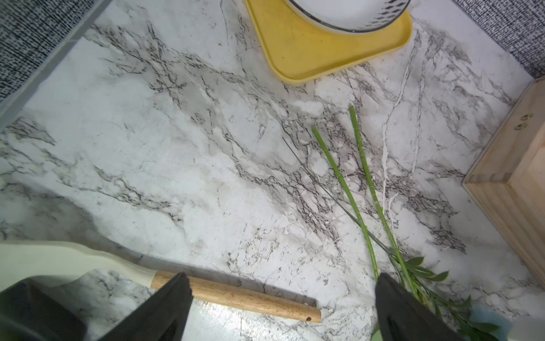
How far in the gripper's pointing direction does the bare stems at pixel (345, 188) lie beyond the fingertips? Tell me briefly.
The bare stems at pixel (345, 188): 13.9 centimetres.

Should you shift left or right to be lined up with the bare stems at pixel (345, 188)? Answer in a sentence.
Pretty sure it's right.

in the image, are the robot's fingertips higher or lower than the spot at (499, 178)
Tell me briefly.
In the image, the robot's fingertips appear lower than the spot at (499, 178).

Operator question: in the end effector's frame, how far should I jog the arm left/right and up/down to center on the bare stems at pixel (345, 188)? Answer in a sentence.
Shift 8.2 centimetres to the right and 3.3 centimetres down.

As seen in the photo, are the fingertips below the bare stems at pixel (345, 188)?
Yes.

